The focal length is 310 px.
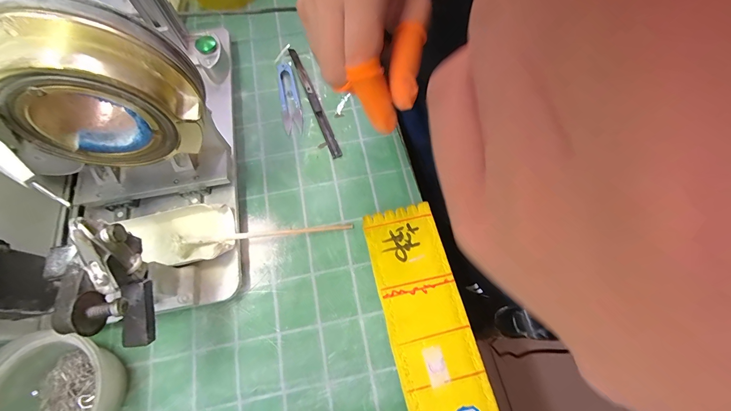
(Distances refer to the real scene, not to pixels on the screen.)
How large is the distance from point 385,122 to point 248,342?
22.9 cm

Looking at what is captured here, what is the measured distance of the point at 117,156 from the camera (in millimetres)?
227

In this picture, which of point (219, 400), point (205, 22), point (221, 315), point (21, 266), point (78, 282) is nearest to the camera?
point (78, 282)

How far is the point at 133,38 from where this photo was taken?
0.174 metres

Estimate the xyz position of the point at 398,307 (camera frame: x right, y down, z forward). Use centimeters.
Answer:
(2.9, 8.8, 27.0)

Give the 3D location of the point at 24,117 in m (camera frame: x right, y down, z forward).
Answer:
(-0.199, -0.051, 0.181)

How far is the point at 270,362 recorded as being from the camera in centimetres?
27.5

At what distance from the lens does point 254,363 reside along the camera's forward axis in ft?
0.904

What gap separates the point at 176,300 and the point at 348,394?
16.8 cm

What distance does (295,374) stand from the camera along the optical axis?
272mm

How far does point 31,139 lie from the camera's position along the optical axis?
0.647ft

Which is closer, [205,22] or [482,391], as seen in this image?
[482,391]

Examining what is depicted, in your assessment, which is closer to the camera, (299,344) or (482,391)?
(482,391)

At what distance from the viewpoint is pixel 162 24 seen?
0.352 meters

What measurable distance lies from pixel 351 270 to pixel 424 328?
0.285 ft

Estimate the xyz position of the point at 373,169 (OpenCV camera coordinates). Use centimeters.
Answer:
(0.9, -4.0, 34.9)

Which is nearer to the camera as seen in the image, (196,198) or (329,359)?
(329,359)

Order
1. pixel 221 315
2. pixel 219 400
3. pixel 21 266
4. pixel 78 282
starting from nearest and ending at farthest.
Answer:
1. pixel 78 282
2. pixel 21 266
3. pixel 219 400
4. pixel 221 315

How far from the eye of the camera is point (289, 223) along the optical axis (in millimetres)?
327

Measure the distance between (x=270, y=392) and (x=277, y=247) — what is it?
0.128 metres

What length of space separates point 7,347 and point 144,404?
107 millimetres

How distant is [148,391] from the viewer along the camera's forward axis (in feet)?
0.890

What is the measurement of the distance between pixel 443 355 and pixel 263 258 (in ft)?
0.621
